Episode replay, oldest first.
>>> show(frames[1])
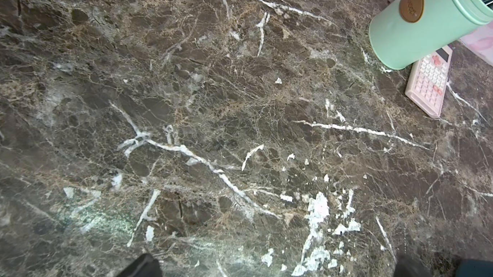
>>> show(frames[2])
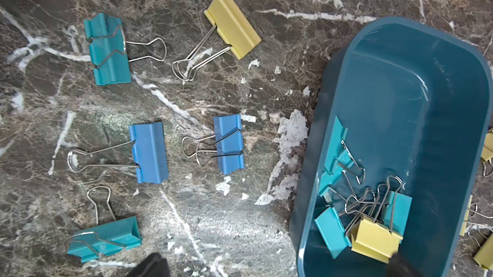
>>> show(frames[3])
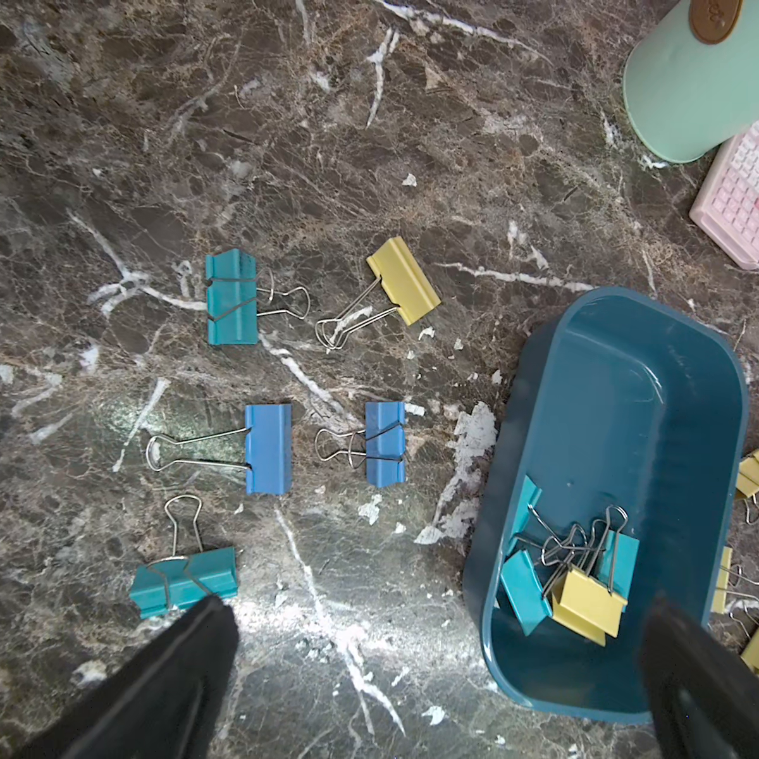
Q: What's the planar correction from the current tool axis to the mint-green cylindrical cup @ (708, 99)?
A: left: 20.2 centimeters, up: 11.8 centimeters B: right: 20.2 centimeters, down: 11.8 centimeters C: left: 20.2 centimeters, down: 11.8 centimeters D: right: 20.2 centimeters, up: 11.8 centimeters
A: D
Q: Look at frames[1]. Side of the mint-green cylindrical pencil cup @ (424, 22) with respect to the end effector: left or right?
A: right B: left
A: A
